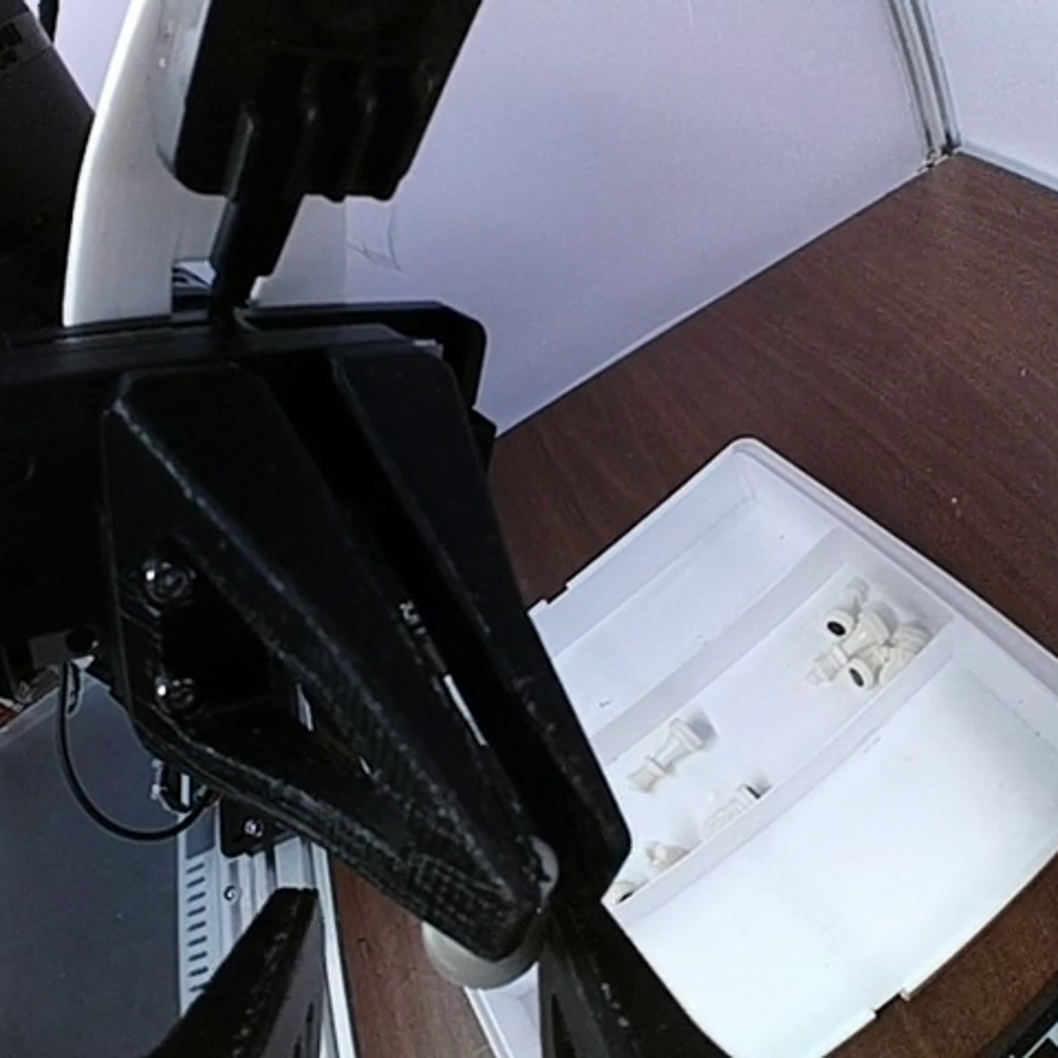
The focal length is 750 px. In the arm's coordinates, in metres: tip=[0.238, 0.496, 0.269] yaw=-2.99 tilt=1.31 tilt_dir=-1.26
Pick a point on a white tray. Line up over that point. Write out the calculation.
White tray: at (924, 794)
Spot straight below the gripper: (431, 924)
Error right in the image ≈ 0.102 m
Error up in the image ≈ 0.083 m
Image right, in the arm's axes = (cos(yaw), sin(yaw)) = (cos(-2.99), sin(-2.99)) = (-0.989, -0.151)
Image up, in the arm's axes = (-sin(yaw), cos(yaw)) = (0.151, -0.989)
Move = error right * image right + error up * image up = 0.102 * (-0.989, -0.151) + 0.083 * (0.151, -0.989) = (-0.088, -0.097) m
Goal = tip + move = (0.238, 0.496) + (-0.088, -0.097) = (0.150, 0.399) m
Length of the move = sqrt((-0.088)^2 + (-0.097)^2) = 0.131 m
Lined up before the move (within 0.02 m)? 0.131 >= 0.02, so no
